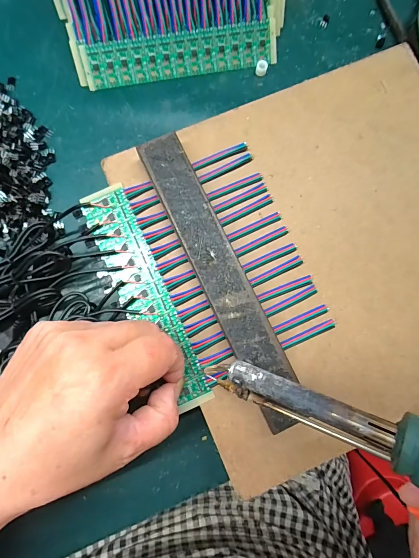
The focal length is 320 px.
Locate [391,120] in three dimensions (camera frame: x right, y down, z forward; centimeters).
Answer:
(14.0, -12.2, 24.6)

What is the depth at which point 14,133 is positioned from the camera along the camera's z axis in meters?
0.27

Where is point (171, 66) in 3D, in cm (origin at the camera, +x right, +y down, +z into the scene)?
(-3.3, -18.3, 27.7)

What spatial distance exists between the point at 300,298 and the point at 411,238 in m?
0.09

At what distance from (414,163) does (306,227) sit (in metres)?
0.10

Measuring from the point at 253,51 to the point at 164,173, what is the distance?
0.16 m

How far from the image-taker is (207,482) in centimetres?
24.4

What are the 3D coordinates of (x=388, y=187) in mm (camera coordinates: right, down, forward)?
(134, -69, 239)

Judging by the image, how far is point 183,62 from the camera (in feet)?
0.91

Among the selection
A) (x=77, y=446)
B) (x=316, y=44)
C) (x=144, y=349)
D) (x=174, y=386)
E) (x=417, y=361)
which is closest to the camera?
(x=77, y=446)

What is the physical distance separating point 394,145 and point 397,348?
15.0cm

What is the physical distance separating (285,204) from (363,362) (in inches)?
4.88

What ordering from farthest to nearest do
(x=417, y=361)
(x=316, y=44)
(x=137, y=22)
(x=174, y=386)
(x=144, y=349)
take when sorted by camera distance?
(x=316, y=44)
(x=137, y=22)
(x=417, y=361)
(x=174, y=386)
(x=144, y=349)

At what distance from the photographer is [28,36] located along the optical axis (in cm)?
28.2

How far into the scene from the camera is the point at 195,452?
0.25 metres

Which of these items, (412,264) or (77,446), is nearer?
(77,446)

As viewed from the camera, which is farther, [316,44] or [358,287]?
[316,44]

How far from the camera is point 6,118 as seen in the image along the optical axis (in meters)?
0.27

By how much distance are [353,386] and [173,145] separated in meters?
0.21

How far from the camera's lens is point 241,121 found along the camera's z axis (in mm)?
243

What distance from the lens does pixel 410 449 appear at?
0.439ft

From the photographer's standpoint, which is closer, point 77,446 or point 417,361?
point 77,446

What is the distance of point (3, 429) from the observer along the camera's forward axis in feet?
0.48
